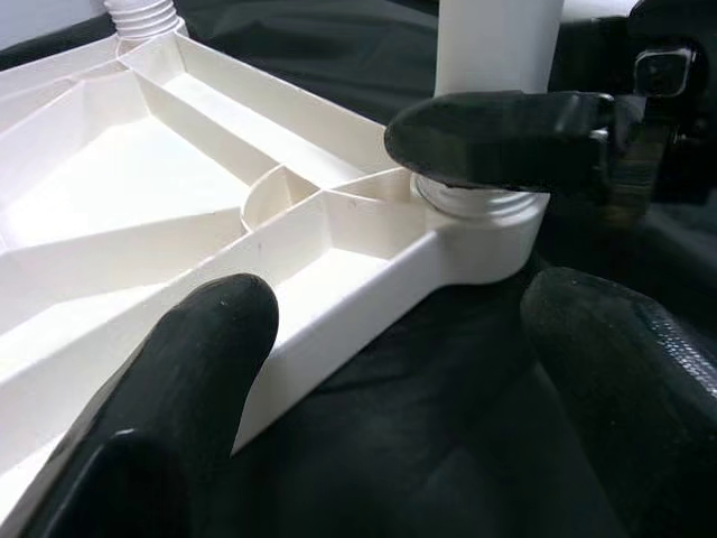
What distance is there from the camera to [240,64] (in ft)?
0.866

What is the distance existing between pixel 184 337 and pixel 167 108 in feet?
0.790

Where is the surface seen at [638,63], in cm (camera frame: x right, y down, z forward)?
(6.7, -5.1, 11.2)

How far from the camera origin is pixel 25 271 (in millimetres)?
160

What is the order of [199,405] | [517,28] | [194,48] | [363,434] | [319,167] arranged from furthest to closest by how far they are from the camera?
[194,48] > [319,167] > [363,434] > [517,28] > [199,405]

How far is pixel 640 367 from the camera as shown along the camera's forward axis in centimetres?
6.4

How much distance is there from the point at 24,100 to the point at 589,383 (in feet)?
1.045

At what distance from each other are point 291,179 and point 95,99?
0.565ft

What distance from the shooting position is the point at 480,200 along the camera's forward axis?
0.138 m

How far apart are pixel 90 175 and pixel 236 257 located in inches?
6.27

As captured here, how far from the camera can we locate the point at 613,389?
0.230 ft

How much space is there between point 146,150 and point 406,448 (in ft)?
0.742

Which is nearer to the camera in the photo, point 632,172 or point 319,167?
point 632,172

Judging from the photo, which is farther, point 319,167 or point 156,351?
point 319,167

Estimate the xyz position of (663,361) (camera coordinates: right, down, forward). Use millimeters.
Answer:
(40, 12, 61)

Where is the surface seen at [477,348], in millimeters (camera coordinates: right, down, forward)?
(38, 26, 153)

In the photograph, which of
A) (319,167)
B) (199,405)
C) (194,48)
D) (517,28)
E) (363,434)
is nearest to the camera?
(199,405)

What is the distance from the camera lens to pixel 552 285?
0.085 metres

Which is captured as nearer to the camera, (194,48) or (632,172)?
(632,172)

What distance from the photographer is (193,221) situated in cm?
16.1

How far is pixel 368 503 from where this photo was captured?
12.4 centimetres

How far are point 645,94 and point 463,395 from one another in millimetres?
96

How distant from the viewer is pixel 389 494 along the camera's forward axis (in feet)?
0.410
